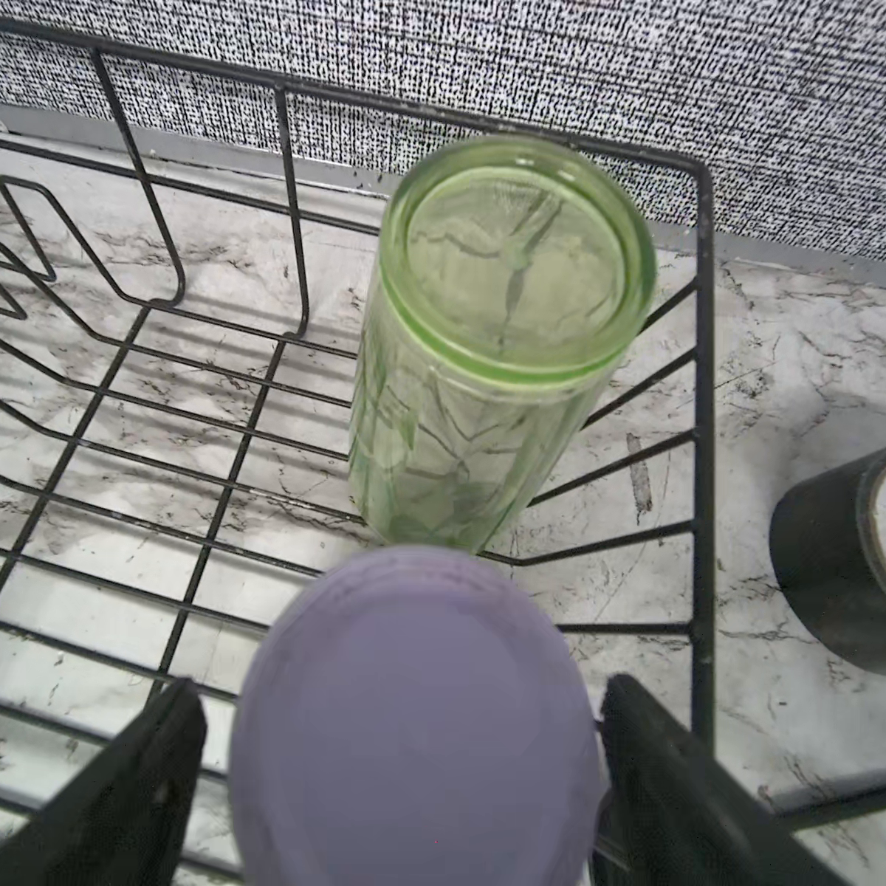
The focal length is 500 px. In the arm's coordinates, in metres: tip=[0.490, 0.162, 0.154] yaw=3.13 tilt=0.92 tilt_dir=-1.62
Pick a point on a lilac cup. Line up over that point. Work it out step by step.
Lilac cup: at (411, 766)
Spot straight below the gripper: (407, 712)
Gap right in the picture ≈ 0.000 m
Gap up in the picture ≈ -0.006 m
Picture right, in the arm's axes = (cos(yaw), sin(yaw)) = (cos(3.13), sin(3.13)) = (-1.000, 0.012)
Picture up, in the arm's axes = (-sin(yaw), cos(yaw)) = (-0.012, -1.000)
Move = gap right × picture right + gap up × picture up = 0.000 × (-1.000, 0.012) + (-0.006) × (-0.012, -1.000) = (0.000, 0.006) m
New position = tip + move = (0.490, 0.162) + (0.000, 0.006) = (0.490, 0.168) m
Length of the move = √(0.000² + 0.006²) = 0.006 m
Lined up already (within 0.02 m)? 0.006 < 0.02, so yes
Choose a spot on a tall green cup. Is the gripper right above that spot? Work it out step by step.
Tall green cup: at (486, 345)
Spot straight below the gripper: (407, 712)
Gap right in the picture ≈ 0.014 m
Gap up in the picture ≈ 0.060 m
Picture right, in the arm's axes = (cos(yaw), sin(yaw)) = (cos(3.13), sin(3.13)) = (-1.000, 0.012)
Picture up, in the arm's axes = (-sin(yaw), cos(yaw)) = (-0.012, -1.000)
Move = gap right × picture right + gap up × picture up = 0.014 × (-1.000, 0.012) + 0.060 × (-0.012, -1.000) = (-0.015, -0.060) m
New position = tip + move = (0.490, 0.162) + (-0.015, -0.060) = (0.475, 0.102) m
Length of the move = √((-0.015)² + (-0.060)²) = 0.062 m
Lined up (within 0.02 m)? 0.062 ≥ 0.02, so no
